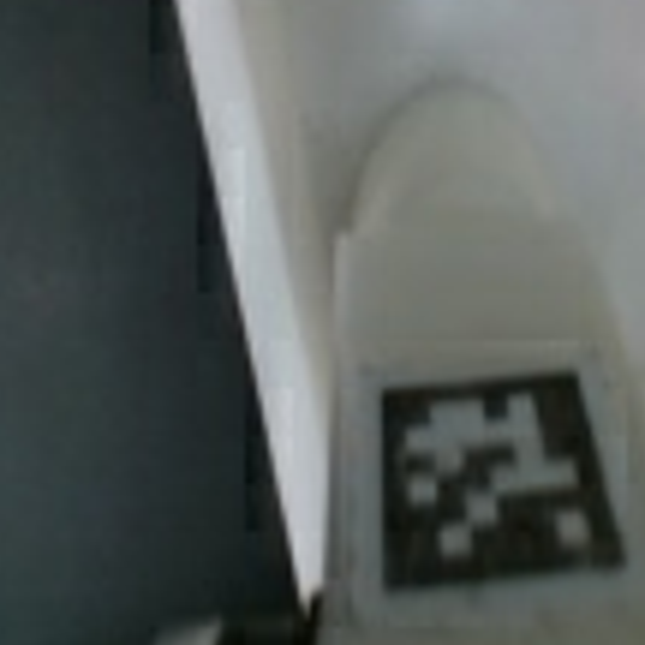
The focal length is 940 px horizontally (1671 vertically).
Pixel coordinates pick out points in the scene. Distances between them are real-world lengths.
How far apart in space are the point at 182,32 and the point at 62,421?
0.04 m

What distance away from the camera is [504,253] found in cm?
9.4

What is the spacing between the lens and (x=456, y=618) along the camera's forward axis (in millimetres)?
65

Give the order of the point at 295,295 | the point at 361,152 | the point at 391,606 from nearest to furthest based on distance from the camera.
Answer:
the point at 391,606
the point at 295,295
the point at 361,152

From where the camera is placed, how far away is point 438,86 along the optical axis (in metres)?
0.14

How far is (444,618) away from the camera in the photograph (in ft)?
0.21

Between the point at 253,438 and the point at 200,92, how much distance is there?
5.1cm

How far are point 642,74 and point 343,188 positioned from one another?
0.149 ft

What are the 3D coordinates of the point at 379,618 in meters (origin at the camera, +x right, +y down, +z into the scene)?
(0.004, 0.011, 0.066)

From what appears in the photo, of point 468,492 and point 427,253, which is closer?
point 468,492

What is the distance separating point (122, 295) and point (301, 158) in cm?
3.2

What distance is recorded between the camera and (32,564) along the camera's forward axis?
0.16m

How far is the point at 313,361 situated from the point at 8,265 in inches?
2.16

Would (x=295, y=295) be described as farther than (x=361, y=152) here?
No

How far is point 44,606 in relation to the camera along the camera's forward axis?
164 millimetres

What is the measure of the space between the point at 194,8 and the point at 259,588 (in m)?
0.07

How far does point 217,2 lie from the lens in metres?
0.11

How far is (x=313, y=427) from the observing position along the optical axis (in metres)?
0.12

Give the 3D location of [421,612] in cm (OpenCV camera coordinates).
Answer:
(0.7, 1.1, 6.6)

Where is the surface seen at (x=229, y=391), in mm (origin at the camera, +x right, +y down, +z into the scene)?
(-14, 6, 153)

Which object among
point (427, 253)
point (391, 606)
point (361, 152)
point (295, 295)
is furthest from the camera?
point (361, 152)

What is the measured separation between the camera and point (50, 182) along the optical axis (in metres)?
0.15
